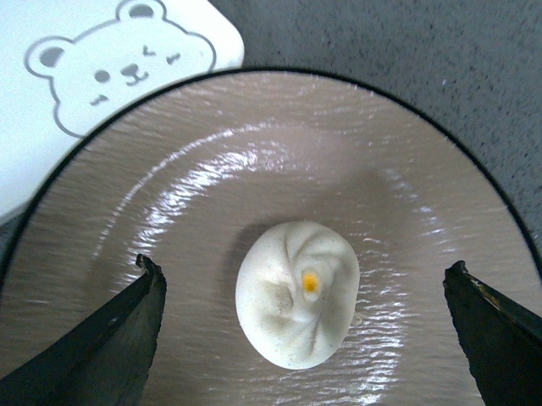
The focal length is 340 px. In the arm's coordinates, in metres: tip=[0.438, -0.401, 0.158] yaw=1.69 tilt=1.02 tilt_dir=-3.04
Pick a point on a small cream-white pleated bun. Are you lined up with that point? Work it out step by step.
Small cream-white pleated bun: pixel (298, 296)
Spot straight below the gripper: (290, 299)
Error right in the image ~ 0.002 m
Error up in the image ~ 0.001 m
Image right, in the arm's axes = (cos(yaw), sin(yaw)) = (cos(1.69), sin(1.69)) = (-0.119, 0.993)
Image up, in the arm's axes = (-sin(yaw), cos(yaw)) = (-0.993, -0.119)
Move = error right * image right + error up * image up = 0.002 * (-0.119, 0.993) + 0.001 * (-0.993, -0.119) = (-0.001, 0.002) m
New position = tip + move = (0.438, -0.401) + (-0.001, 0.002) = (0.437, -0.399) m
Length of the move = sqrt((-0.001)**2 + 0.002**2) = 0.002 m
Lined up (within 0.02 m)? 0.002 < 0.02, so yes
